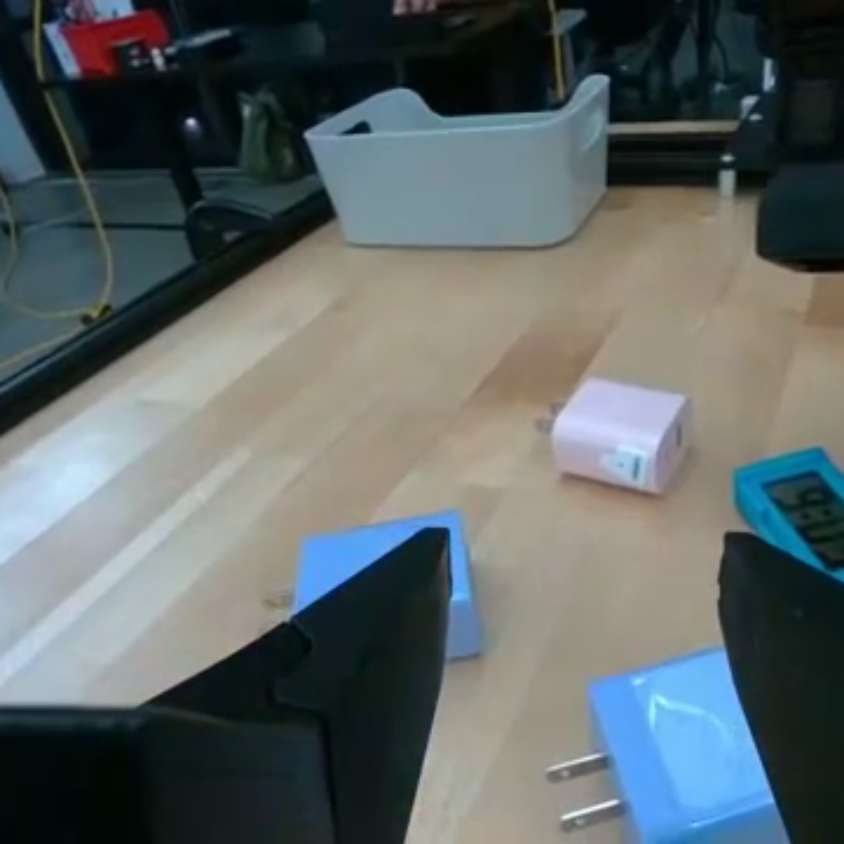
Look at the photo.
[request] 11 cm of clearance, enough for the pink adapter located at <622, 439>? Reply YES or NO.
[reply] YES
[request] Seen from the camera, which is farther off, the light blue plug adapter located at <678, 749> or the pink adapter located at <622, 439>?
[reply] The pink adapter
